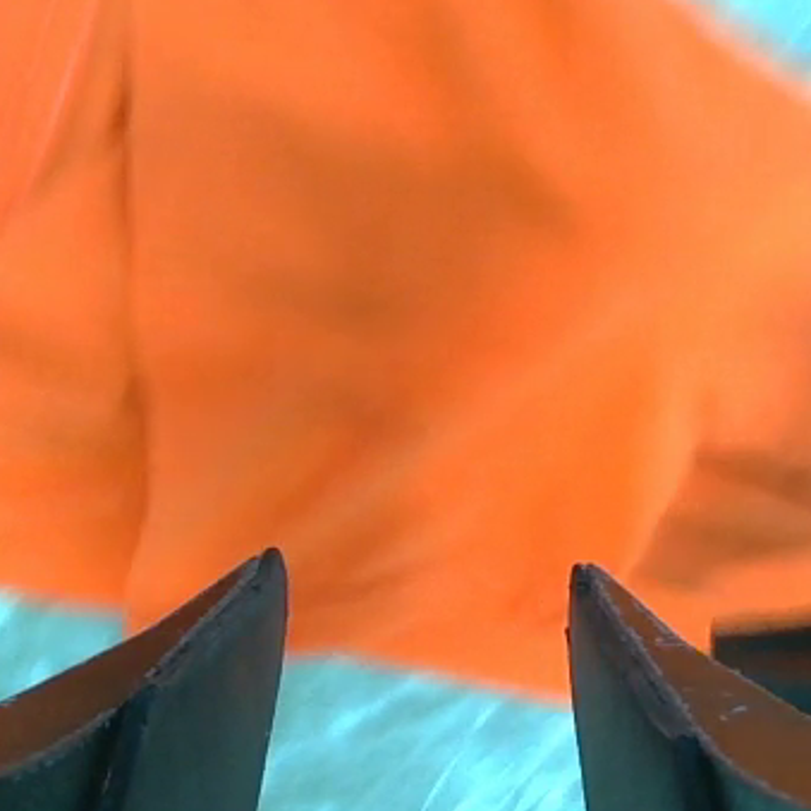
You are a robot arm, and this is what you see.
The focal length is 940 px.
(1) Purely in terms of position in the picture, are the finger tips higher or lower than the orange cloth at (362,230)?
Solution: lower
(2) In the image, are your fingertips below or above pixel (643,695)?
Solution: above
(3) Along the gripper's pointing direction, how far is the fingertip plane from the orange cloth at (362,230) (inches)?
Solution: about 4.8 inches
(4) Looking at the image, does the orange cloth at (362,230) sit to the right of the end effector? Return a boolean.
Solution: false
